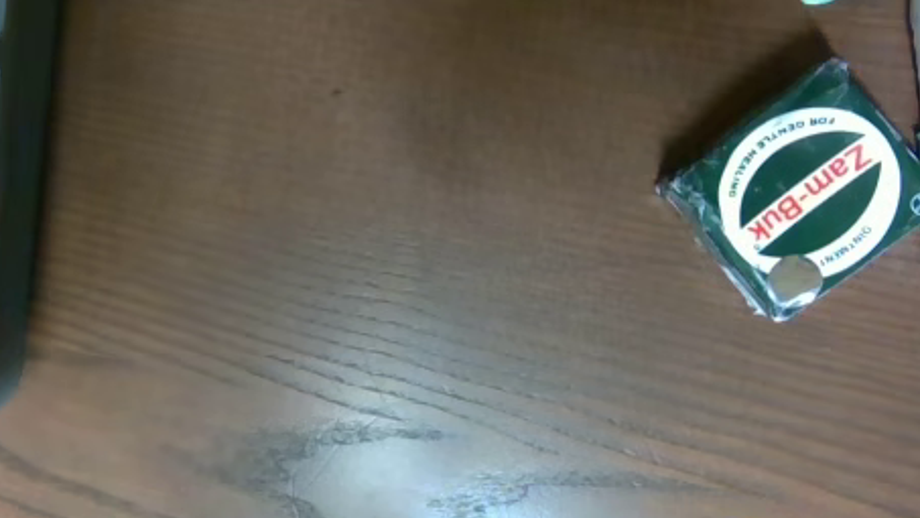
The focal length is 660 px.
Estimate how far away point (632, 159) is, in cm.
24.5
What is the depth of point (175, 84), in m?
0.270
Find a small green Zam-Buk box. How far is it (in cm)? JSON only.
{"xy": [811, 189], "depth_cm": 21.5}
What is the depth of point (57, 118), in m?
0.282
